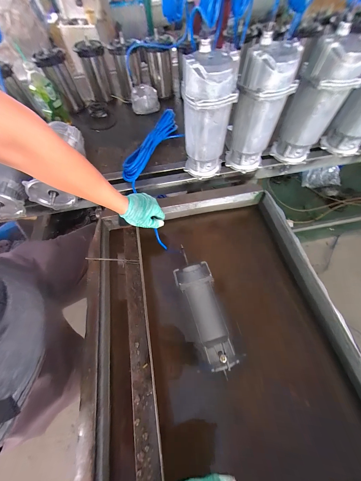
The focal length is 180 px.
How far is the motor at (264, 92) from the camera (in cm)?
53.1
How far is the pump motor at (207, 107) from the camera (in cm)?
52.9
